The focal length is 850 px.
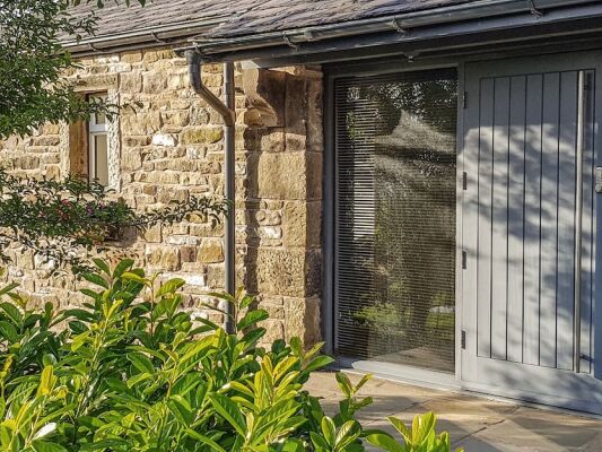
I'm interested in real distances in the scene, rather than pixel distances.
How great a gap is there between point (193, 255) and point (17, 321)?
16.4ft

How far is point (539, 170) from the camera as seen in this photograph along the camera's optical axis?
5.94 metres

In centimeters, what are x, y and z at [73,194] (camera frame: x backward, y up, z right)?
(-414, 15, -110)

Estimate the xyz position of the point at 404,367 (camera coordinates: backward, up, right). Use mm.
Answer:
(-6808, -1135, 832)

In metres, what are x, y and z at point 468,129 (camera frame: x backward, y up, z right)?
(-6.32, 0.72, 1.24)

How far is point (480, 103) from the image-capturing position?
20.5 feet

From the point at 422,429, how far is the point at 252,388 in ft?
1.67

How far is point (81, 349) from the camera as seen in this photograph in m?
2.41

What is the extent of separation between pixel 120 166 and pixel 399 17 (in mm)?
3997

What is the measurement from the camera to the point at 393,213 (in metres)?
6.89

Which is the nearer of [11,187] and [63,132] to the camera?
[11,187]

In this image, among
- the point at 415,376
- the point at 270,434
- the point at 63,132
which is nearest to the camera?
the point at 270,434

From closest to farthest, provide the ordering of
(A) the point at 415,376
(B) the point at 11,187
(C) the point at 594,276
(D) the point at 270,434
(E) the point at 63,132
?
(D) the point at 270,434, (B) the point at 11,187, (C) the point at 594,276, (A) the point at 415,376, (E) the point at 63,132

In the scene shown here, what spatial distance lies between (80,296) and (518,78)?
513 cm

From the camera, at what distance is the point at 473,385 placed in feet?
20.7

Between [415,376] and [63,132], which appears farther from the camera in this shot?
[63,132]

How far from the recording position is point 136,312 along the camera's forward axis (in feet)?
9.33

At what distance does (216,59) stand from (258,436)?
527 centimetres

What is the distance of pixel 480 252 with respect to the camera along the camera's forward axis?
6285 millimetres

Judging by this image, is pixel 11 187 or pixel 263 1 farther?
pixel 263 1

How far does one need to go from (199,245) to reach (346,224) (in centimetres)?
145

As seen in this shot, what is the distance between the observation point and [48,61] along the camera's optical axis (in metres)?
3.75

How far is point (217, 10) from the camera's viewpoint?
7.90 m
